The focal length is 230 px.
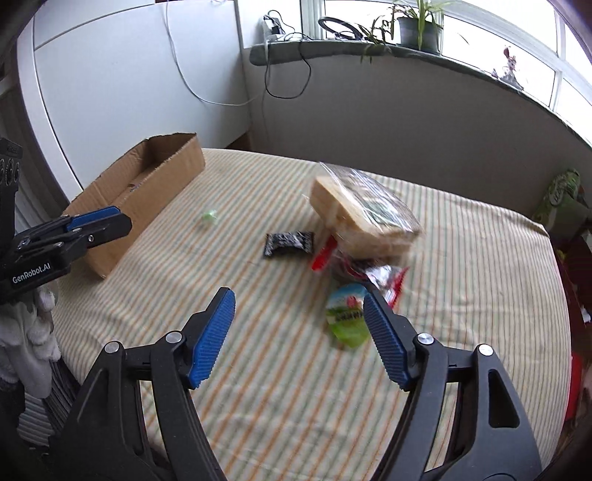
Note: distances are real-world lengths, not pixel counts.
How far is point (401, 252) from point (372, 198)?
0.195 ft

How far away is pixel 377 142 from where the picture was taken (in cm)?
63.1

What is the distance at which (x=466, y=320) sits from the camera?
6.32 inches

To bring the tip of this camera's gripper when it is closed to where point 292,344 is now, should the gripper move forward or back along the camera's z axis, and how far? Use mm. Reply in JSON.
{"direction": "forward", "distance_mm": 39}

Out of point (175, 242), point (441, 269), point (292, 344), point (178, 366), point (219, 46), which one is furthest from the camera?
point (219, 46)

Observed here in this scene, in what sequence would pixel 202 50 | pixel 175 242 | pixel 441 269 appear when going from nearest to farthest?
pixel 441 269
pixel 175 242
pixel 202 50

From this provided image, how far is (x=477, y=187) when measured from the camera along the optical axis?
21.84 inches

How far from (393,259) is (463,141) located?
573mm

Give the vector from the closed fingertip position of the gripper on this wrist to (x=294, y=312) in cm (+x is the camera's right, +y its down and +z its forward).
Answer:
(-0.3, 3.2, 5.9)

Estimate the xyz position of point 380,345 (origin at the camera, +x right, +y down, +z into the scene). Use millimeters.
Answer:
(36, 48, 86)

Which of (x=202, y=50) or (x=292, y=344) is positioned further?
(x=202, y=50)

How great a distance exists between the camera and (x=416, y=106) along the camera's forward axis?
1.641 ft

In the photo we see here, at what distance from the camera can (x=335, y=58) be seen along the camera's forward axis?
19.66 inches

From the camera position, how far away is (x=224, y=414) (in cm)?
12.7

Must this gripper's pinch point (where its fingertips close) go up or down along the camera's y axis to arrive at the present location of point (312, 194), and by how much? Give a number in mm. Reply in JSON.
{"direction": "up", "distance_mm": 78}

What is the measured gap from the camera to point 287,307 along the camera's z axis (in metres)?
0.192

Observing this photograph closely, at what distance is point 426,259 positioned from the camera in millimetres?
213

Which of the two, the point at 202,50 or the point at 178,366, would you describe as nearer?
the point at 178,366

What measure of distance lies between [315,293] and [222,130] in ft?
2.141

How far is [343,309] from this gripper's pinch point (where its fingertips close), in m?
0.061

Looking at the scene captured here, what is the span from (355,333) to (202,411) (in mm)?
140

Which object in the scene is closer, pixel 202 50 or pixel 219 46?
pixel 202 50

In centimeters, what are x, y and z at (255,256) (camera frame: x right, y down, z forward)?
(-4.3, 2.3, 23.3)

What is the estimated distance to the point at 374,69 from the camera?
479 mm

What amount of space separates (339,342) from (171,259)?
20.1 cm

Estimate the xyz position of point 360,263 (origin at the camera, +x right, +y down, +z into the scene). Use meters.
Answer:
(0.053, 0.025, 0.186)

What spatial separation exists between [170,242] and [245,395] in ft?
0.651
